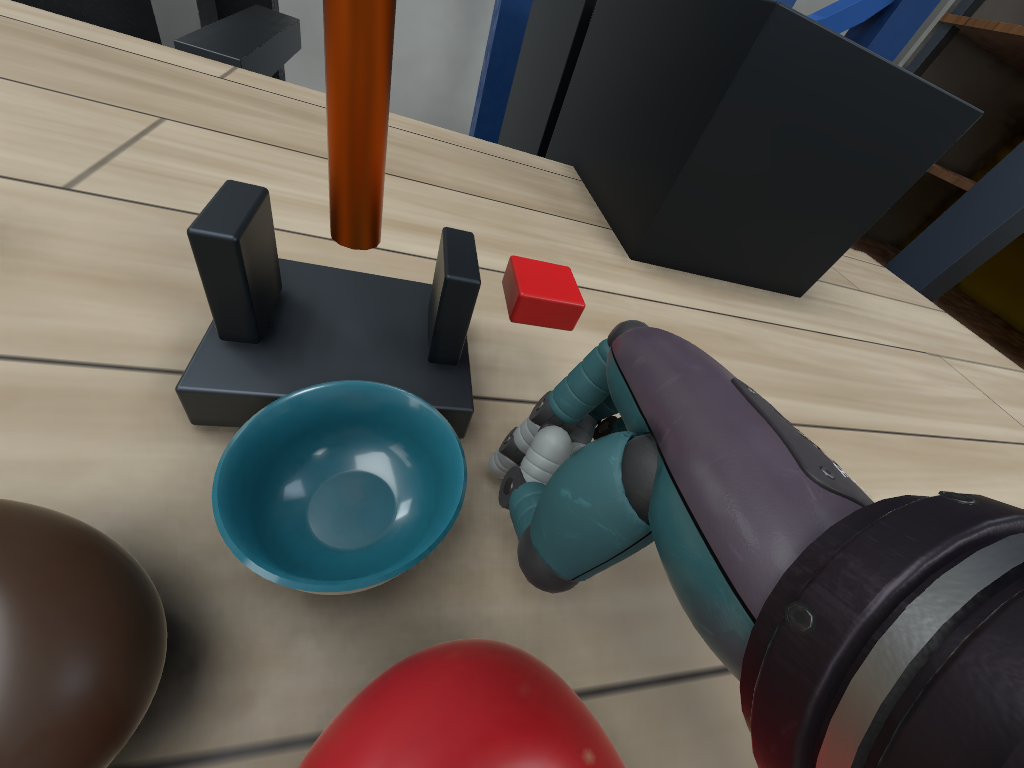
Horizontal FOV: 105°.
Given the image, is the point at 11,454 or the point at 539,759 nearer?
the point at 539,759

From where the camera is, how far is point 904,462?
31.8 centimetres

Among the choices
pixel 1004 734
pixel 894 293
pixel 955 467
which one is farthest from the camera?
pixel 894 293

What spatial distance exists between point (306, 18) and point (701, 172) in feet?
7.84

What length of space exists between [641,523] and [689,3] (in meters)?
0.50

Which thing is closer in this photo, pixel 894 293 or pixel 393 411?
pixel 393 411

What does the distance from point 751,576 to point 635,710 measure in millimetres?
124

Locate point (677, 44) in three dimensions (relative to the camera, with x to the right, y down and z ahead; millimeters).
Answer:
(162, -331, 383)

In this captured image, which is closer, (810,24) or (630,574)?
(630,574)

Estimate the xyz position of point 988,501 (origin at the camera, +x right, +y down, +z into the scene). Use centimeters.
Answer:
(7.0, 1.7, 5.7)

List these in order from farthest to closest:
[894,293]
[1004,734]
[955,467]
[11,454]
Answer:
[894,293]
[955,467]
[11,454]
[1004,734]

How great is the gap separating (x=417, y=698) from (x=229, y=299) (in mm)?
155

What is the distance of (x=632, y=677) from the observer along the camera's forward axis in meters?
0.15

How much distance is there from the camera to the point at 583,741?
9.4cm

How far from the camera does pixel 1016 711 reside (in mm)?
37

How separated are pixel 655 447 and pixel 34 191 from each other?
1.213 feet

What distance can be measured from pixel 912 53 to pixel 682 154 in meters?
2.91

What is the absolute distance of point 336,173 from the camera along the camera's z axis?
141 millimetres

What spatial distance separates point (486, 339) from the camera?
26.5 centimetres

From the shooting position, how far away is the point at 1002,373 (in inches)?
21.40

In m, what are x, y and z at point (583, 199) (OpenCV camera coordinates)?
(0.093, -0.239, 0.508)

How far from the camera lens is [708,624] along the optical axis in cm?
7.1

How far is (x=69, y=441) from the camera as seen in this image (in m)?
0.15
